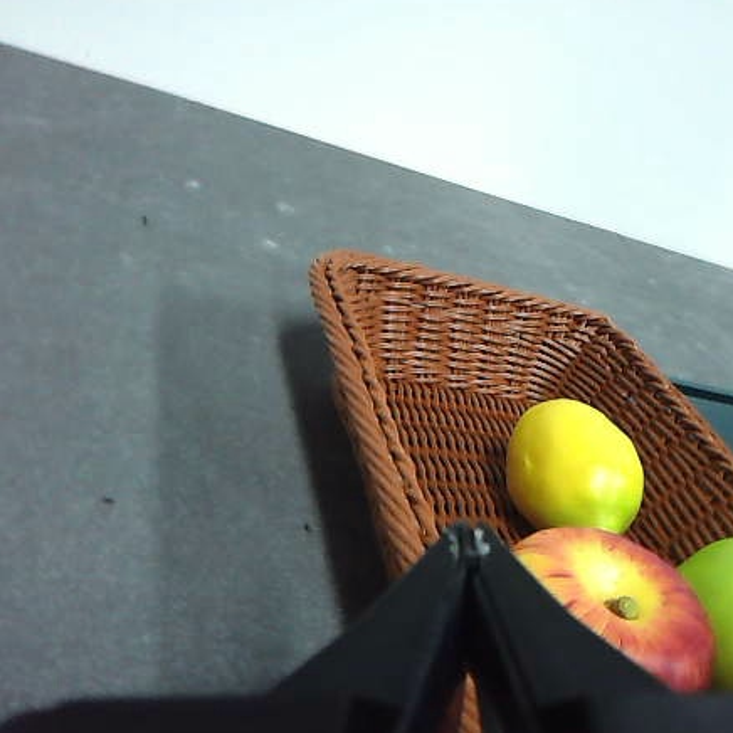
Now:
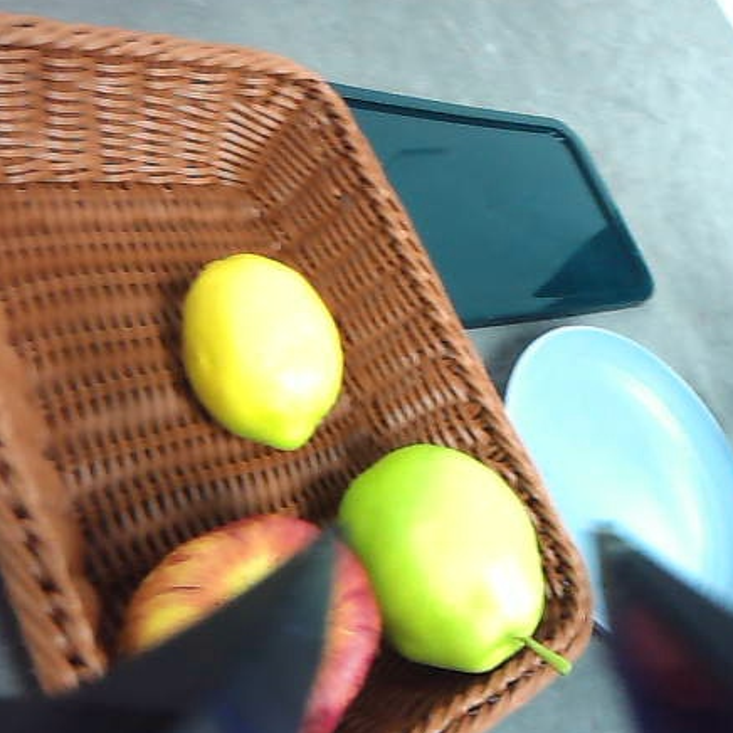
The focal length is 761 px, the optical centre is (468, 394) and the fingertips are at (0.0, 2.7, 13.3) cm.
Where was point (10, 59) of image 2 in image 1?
[403, 288]
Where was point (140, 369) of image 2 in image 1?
[470, 493]
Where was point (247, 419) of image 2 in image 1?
[564, 504]
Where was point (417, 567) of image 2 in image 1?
out of view
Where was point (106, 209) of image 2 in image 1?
[448, 401]
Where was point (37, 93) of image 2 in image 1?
[415, 314]
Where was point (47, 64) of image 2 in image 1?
[424, 294]
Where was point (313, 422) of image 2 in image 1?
[621, 520]
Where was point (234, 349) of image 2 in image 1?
[553, 447]
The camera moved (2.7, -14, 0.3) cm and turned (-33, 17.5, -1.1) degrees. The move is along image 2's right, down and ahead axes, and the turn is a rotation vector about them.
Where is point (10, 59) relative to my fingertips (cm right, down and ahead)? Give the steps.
Same point in image 1: (403, 288)
Lens distortion: small
Corrected for the turn = (403, 288) rotated by (33, -17.5, 1.1) degrees = (89, -317)
Shift in y = -317 - 59 = -376 px
Pixels from centre = -317 - 394 = -711 px
Depth = (focal length * move down - pixels from centre * move ahead) / shift = (761 * (-14) - (-711) * 0.3) / (-376) = (-10654 - (-213.3)) / (-376) = -10440.7 / (-376) = 27.8 cm
Right of the camera = (x - centre x) * depth / focal length = (10 - 468) * 27.8 / 761 = -16.7 cm
Down from the camera = (y - centre y) * depth / focal length = (59 - 394) * 27.8 / 761 = -12.2 cm
From the fingertips = (right, down, depth) - fingertips = (-16.7, -12.2, 27.8) - (0.0, 2.7, 13.3) = (-16.7, -14.9, 14.5) cm
Between the fingers? no
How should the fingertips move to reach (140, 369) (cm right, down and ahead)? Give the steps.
Same point in image 1: (470, 493)
Lens distortion: small
Corrected for the turn = (470, 493) rotated by (33, -17.5, 1.1) degrees = (213, 16)
Shift in y = 16 - 369 = -353 px
Pixels from centre = 16 - 394 = -378 px
Depth = (focal length * move down - pixels from centre * move ahead) / shift = (761 * (-14) - (-378) * 0.3) / (-353) = (-10654 - (-113.4)) / (-353) = -10540.6 / (-353) = 29.9 cm
Right of the camera = (x - centre x) * depth / focal length = (140 - 468) * 29.9 / 761 = -12.9 cm
Down from the camera = (y - centre y) * depth / focal length = (369 - 394) * 29.9 / 761 = -1.0 cm
From the fingertips = (right, down, depth) - fingertips = (-12.9, -1.0, 29.9) - (0.0, 2.7, 13.3) = (-12.9, -3.7, 16.6) cm
Between the fingers? no
